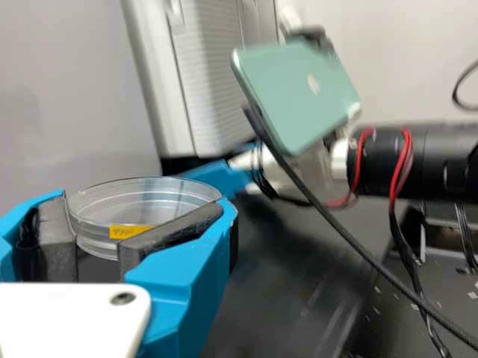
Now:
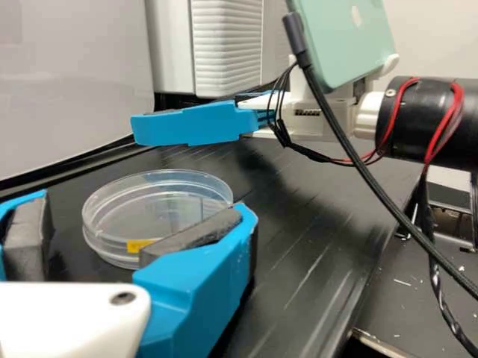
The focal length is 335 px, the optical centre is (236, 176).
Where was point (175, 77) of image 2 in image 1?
[176, 142]
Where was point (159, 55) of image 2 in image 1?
[160, 125]
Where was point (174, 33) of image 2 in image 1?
[170, 106]
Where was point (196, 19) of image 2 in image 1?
[188, 91]
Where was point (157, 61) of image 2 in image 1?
[159, 131]
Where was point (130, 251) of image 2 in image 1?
hidden
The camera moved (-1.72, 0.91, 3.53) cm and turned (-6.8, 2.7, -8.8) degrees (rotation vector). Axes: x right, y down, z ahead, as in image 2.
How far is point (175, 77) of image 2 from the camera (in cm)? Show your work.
Match in image 1: (176, 142)
Lens distortion: small
Corrected for the turn = (176, 142) rotated by (6.8, -2.7, 8.8) degrees = (167, 90)
Disparity in y = 90 - 77 = 13 px
Pixels from centre = 90 - 176 = -86 px
Depth = (focal length * move down - pixels from centre * move ahead) / disparity = (335 * 0.91 - (-86) * 3.53) / 13 = (304.85 - (-303.58)) / 13 = 608.43 / 13 = 46.8 cm
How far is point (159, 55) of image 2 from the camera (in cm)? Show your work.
Match in image 1: (160, 125)
Lens distortion: small
Corrected for the turn = (160, 125) rotated by (6.8, -2.7, 8.8) degrees = (153, 70)
Disparity in y = 70 - 55 = 15 px
Pixels from centre = 70 - 176 = -106 px
Depth = (focal length * move down - pixels from centre * move ahead) / disparity = (335 * 0.91 - (-106) * 3.53) / 15 = (304.85 - (-374.18)) / 15 = 679.03 / 15 = 45.3 cm
